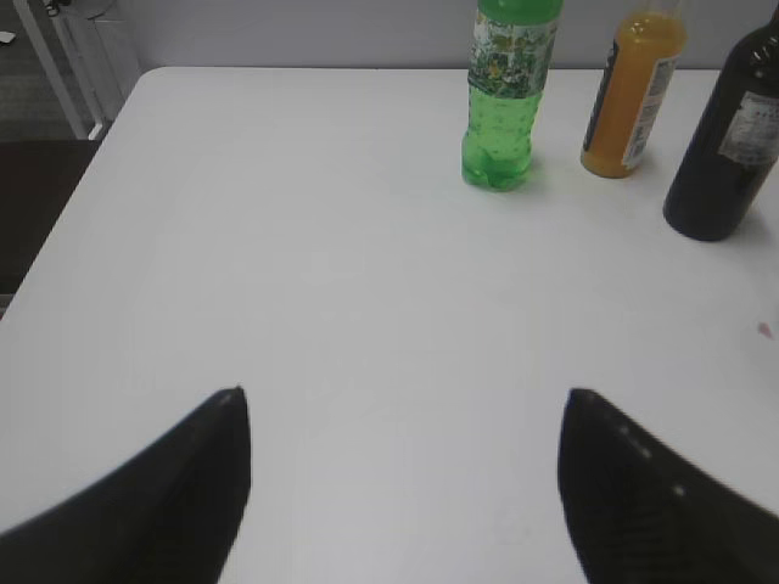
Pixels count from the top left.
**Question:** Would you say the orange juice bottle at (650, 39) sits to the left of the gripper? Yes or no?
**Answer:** No

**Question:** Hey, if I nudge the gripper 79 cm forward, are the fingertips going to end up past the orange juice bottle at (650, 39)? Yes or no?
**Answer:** Yes

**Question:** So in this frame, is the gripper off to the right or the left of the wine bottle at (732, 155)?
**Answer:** Left

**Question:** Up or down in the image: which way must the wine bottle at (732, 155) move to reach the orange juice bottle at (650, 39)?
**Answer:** Up

